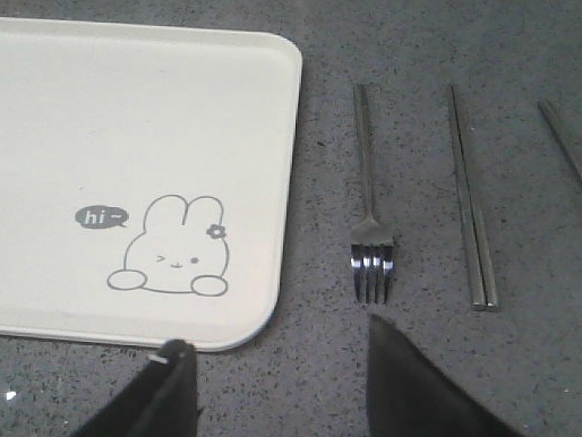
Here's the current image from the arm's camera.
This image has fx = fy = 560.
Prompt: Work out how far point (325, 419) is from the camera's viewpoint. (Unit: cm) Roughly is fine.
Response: 27 centimetres.

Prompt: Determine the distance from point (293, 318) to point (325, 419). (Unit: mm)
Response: 55 millimetres.

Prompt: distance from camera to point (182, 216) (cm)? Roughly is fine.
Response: 34 centimetres.

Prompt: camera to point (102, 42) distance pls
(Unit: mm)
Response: 439 millimetres.

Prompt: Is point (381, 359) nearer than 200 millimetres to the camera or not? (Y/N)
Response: Y.

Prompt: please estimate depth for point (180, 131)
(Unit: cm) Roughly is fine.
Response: 38 centimetres.

